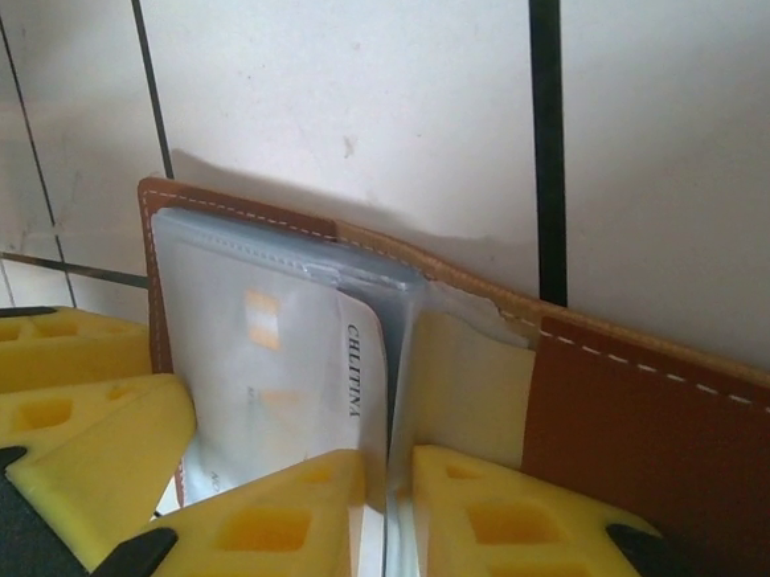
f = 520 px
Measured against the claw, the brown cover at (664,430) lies right.
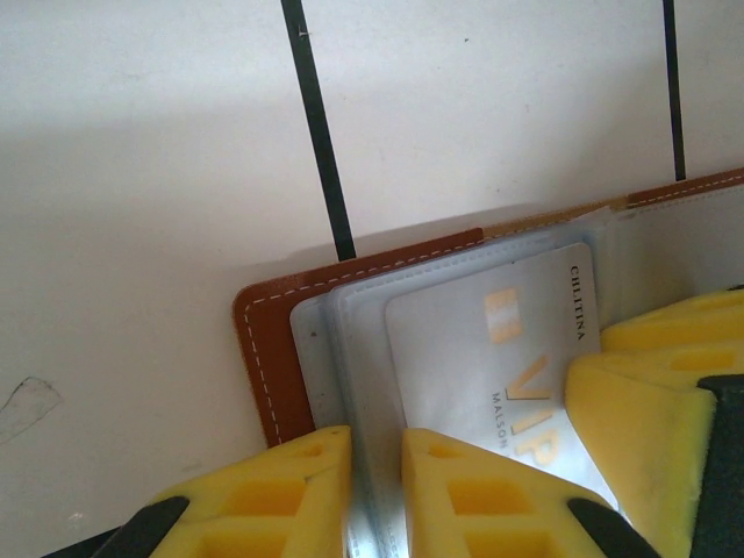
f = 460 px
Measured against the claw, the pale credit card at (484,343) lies right.
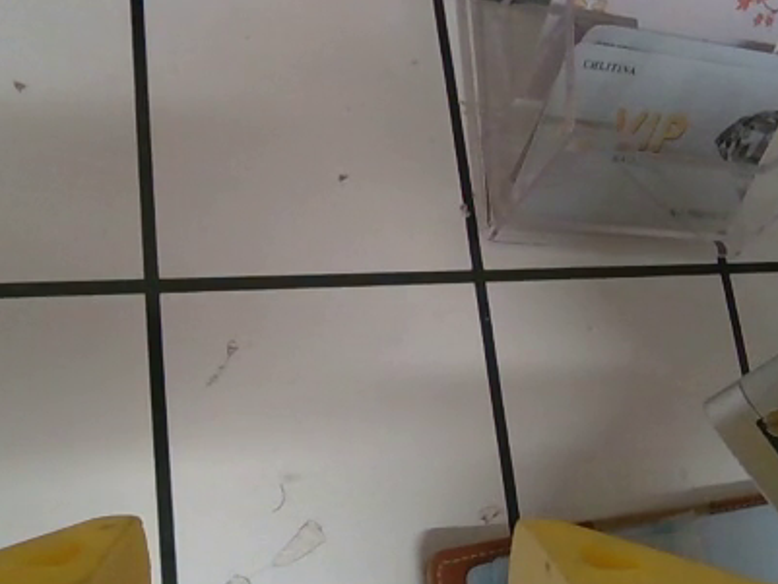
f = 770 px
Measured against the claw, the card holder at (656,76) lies right.
